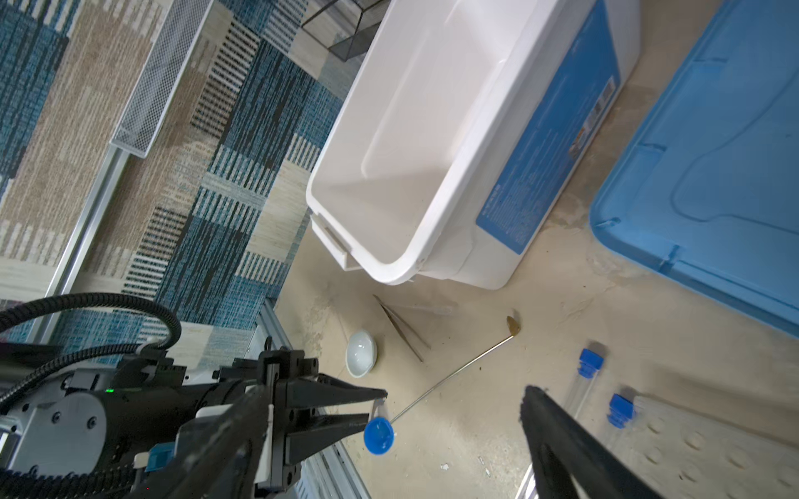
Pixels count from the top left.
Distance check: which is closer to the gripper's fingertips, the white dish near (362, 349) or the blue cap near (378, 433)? The blue cap.
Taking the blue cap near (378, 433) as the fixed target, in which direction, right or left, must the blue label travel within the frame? Left.
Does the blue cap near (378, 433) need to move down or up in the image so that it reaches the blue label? Up.
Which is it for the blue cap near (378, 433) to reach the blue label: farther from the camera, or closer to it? Farther.
